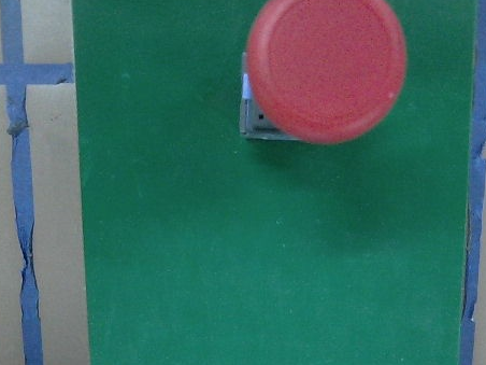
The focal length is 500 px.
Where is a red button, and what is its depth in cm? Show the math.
Pixel: (327, 59)
Endpoints: (244, 56), (405, 66)
Span in pixels = √((405 - 244)² + (66 - 56)²) = 161 px
Real span ≈ 4.4 cm
Distance from the camera = focal length × real span / span in pixels = 500 × 4.4 / 161 = 13.7 cm
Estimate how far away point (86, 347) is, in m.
0.270
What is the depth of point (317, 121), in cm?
13.4
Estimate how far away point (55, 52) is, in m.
0.248
